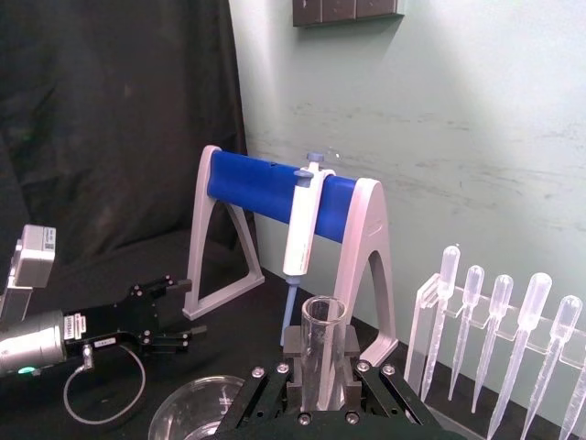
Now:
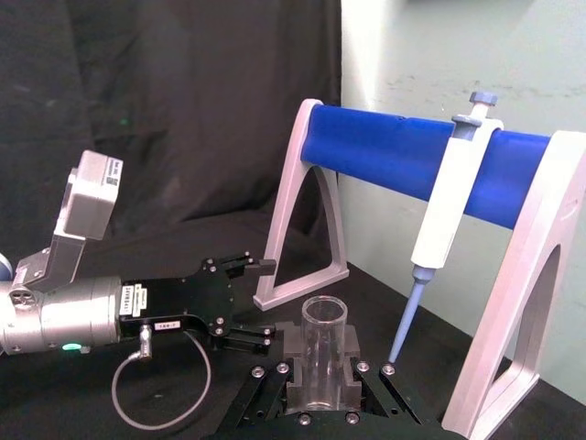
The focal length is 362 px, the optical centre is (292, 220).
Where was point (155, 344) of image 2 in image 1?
[97, 358]
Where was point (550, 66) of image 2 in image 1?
[405, 99]
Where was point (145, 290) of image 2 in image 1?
[83, 317]
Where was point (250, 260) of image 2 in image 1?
[170, 282]
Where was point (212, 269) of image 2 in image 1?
[139, 293]
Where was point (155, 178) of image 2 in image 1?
[85, 212]
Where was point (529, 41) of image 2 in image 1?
[388, 79]
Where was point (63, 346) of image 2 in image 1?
[19, 371]
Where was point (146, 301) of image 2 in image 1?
[85, 326]
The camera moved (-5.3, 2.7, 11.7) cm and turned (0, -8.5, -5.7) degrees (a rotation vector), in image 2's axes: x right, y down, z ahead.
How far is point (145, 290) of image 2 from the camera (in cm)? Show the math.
Same point in image 1: (83, 317)
Lens distortion: small
With the camera's turn undone = (83, 317) rotated by (0, 8.5, 5.7) degrees = (142, 293)
Parallax in x = 142 - 145 = -3 px, too small to triangulate
Depth ≈ 31.8 cm
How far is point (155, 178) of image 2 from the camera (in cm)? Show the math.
Same point in image 1: (85, 212)
Lens distortion: small
With the camera's turn undone = (85, 212) rotated by (0, 8.5, 5.7) degrees = (153, 196)
Parallax in y = 196 - 178 = 18 px
Pixels from centre = 196 - 220 = -24 px
Depth = (focal length × move down - pixels from centre × move ahead) / parallax = (362 × 2.7 - (-24) × 11.7) / 18 = (977.4 - (-280.8)) / 18 = 1258.2 / 18 = 69.9 cm
